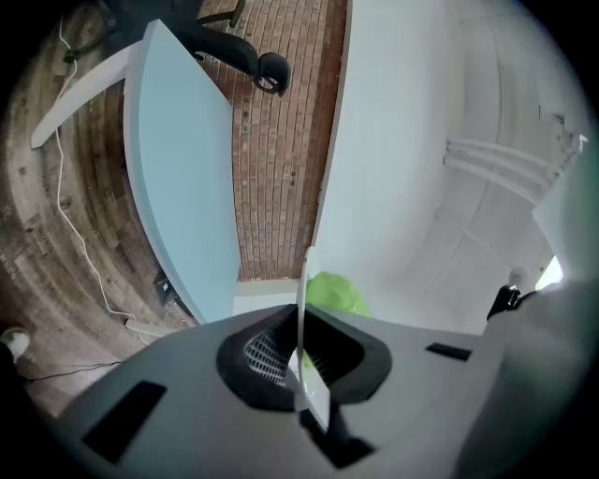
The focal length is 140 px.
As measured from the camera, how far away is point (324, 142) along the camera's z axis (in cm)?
87.9

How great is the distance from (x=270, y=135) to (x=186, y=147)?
2.160 ft

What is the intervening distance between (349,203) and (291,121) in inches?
28.31

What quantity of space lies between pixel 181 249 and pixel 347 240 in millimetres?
1210

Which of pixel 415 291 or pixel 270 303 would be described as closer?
pixel 270 303

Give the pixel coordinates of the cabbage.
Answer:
(337, 295)

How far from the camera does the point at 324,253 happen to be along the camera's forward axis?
1.268 metres

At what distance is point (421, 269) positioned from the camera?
5.234 ft

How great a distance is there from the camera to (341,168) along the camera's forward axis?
2.895 feet

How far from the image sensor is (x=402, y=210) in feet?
3.966

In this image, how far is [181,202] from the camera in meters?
0.307

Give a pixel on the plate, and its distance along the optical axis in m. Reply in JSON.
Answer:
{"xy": [301, 310], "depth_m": 0.094}

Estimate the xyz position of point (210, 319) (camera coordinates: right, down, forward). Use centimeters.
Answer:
(-34.5, 32.1, 44.5)

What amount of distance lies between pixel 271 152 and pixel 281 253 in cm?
85.9

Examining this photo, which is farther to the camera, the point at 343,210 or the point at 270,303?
the point at 270,303

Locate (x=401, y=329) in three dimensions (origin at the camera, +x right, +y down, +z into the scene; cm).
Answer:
(5.4, 4.9, 5.7)

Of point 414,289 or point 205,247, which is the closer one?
point 205,247

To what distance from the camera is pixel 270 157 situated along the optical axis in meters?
0.866

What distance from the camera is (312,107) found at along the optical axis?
73.0cm
